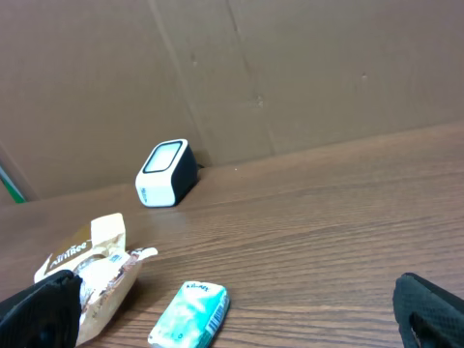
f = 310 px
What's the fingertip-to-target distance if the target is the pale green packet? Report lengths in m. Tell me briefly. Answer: My estimate: 0.229 meters.
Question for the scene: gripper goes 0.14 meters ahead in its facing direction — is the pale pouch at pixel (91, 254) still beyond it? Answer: Yes.
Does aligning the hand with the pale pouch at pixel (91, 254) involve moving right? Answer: No.
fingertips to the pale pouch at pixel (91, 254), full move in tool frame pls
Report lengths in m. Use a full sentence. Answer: You'd move 0.200 meters to the left, 0.192 meters down and 0.249 meters forward.
